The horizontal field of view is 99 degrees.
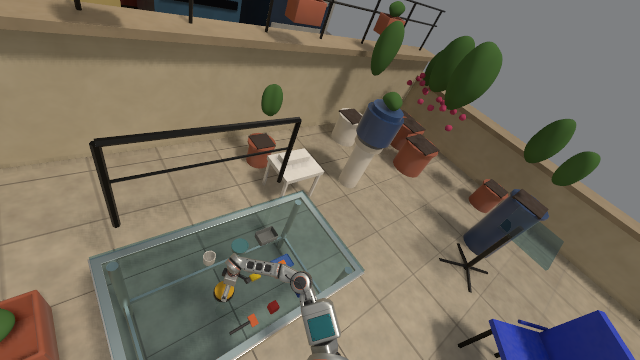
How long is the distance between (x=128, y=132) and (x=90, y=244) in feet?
3.78

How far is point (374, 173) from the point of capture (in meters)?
4.08

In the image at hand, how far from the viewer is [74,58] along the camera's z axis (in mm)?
2096

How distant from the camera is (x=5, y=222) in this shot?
2061 mm

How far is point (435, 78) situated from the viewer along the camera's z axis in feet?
13.27

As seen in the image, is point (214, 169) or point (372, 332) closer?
point (372, 332)

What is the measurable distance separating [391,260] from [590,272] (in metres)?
3.33

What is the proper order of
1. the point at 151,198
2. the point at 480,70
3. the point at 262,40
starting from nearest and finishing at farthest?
the point at 151,198, the point at 262,40, the point at 480,70

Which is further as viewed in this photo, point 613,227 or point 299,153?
point 613,227

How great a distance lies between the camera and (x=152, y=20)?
2.28 m

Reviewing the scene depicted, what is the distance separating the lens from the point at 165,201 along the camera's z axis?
8.604 ft

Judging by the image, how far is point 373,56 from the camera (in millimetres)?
3524

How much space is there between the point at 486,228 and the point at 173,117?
151.57 inches

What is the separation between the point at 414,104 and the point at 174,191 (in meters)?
4.61

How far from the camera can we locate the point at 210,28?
8.376 ft

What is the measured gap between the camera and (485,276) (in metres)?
3.34

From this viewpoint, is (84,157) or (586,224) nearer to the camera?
(84,157)

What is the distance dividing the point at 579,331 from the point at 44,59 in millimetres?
4444

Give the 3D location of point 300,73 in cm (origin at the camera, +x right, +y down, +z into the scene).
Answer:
(-24.9, -135.9, 350.9)

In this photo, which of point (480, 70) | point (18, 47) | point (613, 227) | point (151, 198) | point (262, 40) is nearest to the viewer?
point (18, 47)

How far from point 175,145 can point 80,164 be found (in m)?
0.86

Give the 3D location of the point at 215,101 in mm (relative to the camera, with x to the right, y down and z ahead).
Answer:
(-1168, -878, 3075)

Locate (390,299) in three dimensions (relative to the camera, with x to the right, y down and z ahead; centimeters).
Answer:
(68.9, 116.8, 268.8)
